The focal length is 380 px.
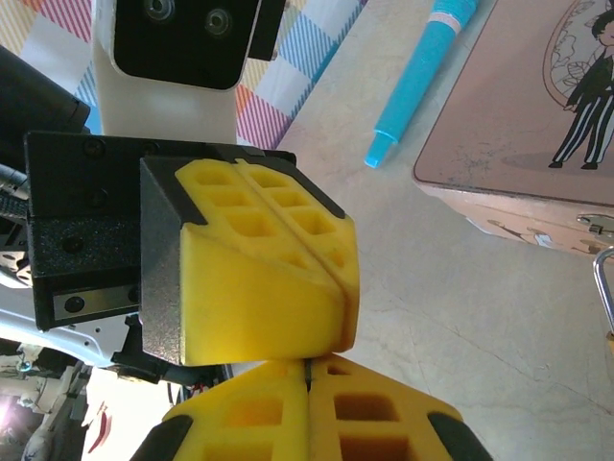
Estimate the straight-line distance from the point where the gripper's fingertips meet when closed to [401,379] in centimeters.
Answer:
23.9

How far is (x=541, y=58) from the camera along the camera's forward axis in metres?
0.215

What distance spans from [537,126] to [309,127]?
18.78 inches

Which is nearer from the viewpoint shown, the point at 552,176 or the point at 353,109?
the point at 552,176

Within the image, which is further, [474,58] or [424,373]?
[424,373]

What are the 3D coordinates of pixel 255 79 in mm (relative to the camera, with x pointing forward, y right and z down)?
(737, -92, -299)

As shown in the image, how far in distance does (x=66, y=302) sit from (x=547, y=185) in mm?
211

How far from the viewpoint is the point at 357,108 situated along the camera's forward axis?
543mm

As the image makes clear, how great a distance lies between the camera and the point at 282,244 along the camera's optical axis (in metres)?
0.086

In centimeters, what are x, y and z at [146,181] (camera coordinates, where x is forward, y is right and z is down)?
(9.9, -4.1, -1.3)

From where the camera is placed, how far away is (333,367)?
0.269ft

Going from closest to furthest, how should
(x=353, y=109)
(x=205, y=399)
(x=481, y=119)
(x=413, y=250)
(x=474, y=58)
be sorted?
(x=205, y=399)
(x=481, y=119)
(x=474, y=58)
(x=413, y=250)
(x=353, y=109)

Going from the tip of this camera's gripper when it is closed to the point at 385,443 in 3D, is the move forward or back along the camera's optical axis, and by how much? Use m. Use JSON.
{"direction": "back", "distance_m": 0.034}

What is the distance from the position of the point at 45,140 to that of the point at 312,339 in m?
0.090

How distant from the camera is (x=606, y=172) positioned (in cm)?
16.4

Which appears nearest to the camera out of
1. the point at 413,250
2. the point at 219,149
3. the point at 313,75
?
the point at 219,149

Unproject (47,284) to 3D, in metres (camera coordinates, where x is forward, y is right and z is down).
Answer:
(0.119, -0.081, 0.017)

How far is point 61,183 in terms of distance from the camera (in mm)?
108

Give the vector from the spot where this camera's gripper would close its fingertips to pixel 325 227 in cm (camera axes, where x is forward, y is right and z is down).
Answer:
(1.1, 0.5, -3.6)

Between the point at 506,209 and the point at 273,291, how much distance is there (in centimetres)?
18.8

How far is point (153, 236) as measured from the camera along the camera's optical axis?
0.318ft

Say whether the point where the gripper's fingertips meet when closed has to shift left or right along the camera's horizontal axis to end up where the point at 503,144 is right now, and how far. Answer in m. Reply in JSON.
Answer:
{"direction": "right", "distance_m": 0.113}

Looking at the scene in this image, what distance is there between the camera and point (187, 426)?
0.061 meters

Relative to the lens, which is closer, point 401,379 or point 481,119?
point 481,119

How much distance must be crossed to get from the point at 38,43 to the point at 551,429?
794 mm

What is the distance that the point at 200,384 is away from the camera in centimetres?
54.1

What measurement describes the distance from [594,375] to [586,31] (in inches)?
7.35
